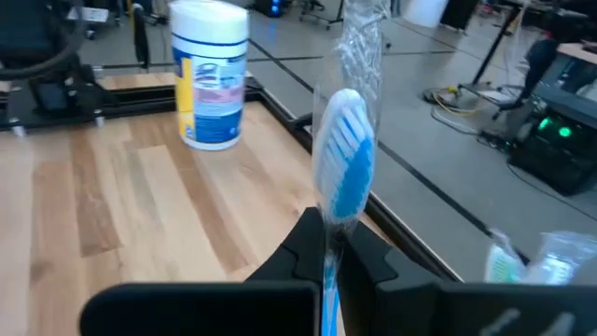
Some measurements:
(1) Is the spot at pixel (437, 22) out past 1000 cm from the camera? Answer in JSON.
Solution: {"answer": false}
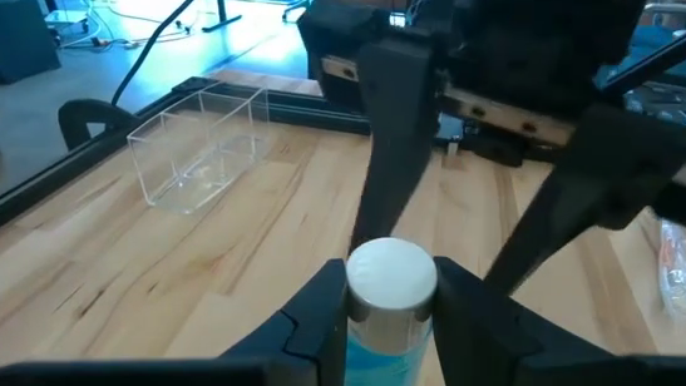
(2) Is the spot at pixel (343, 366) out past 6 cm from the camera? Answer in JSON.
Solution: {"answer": true}
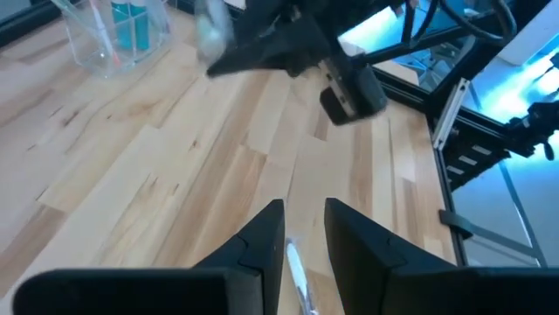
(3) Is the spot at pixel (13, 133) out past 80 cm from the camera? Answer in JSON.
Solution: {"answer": false}
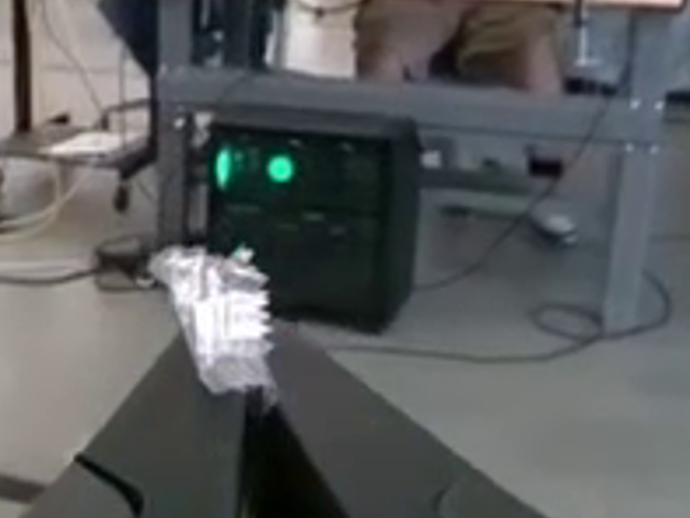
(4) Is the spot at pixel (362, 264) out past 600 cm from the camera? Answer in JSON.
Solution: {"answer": false}
